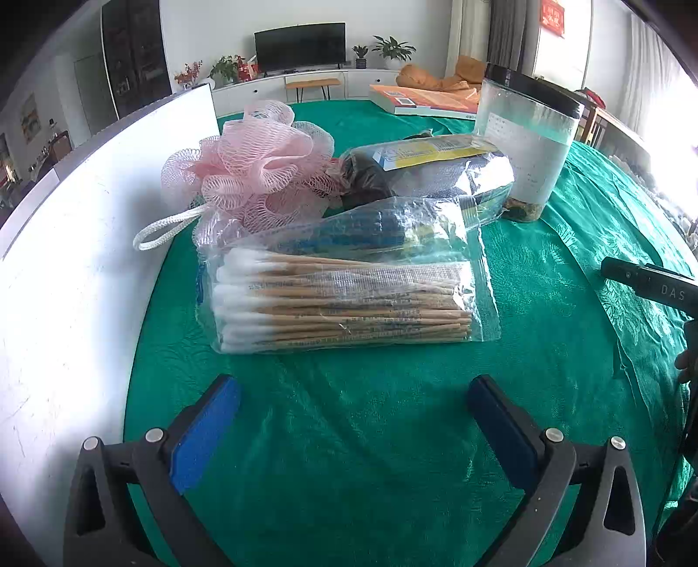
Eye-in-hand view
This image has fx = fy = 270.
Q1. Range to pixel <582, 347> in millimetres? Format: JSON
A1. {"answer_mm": 120}

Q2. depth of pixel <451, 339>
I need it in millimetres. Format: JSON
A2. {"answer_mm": 122}

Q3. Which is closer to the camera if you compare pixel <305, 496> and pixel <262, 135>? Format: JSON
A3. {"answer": "pixel <305, 496>"}

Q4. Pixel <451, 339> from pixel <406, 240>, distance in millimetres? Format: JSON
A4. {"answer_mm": 51}

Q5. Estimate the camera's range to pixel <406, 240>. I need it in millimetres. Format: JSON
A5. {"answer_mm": 117}

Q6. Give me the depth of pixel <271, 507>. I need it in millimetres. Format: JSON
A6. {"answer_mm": 80}

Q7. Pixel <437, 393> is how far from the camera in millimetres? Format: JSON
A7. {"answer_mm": 111}

